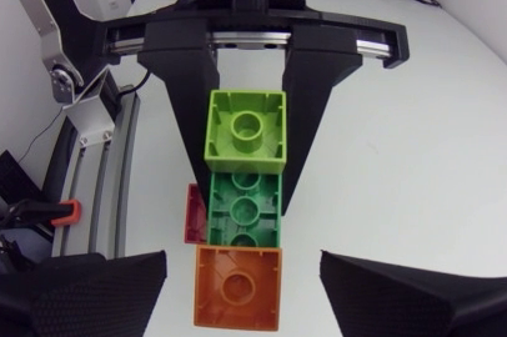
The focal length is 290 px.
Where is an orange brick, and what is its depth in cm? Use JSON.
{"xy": [237, 273], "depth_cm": 10.6}
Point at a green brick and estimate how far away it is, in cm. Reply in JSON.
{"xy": [246, 192], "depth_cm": 12.2}
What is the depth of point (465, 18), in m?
0.548
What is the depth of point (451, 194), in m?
0.289
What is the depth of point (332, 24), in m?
0.113
